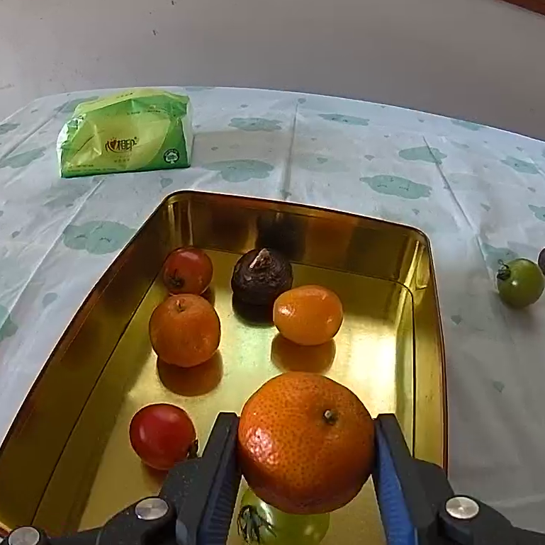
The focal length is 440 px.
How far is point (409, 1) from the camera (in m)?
0.655
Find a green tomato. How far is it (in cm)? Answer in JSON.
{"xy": [521, 283], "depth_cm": 29.1}
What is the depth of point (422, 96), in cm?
78.8
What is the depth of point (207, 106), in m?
0.537
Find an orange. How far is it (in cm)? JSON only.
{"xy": [304, 429], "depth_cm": 10.0}
